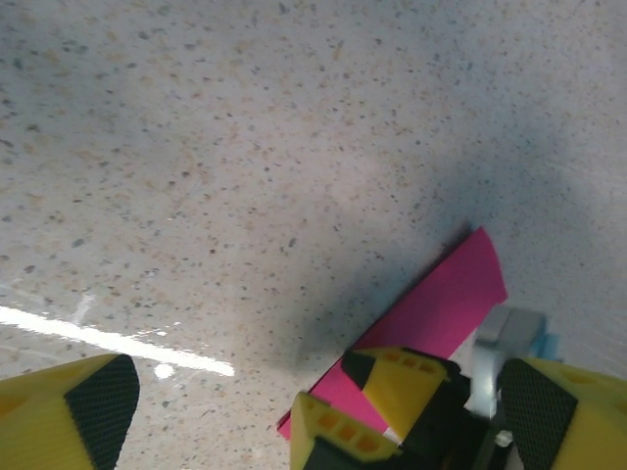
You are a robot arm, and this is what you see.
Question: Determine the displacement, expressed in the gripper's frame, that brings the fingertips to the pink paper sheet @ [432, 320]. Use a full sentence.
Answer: In the end effector's own frame, reaching the pink paper sheet @ [432, 320] takes a move of 84 mm to the right, 112 mm down and 156 mm forward.

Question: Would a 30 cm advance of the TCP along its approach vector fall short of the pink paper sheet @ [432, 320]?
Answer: No

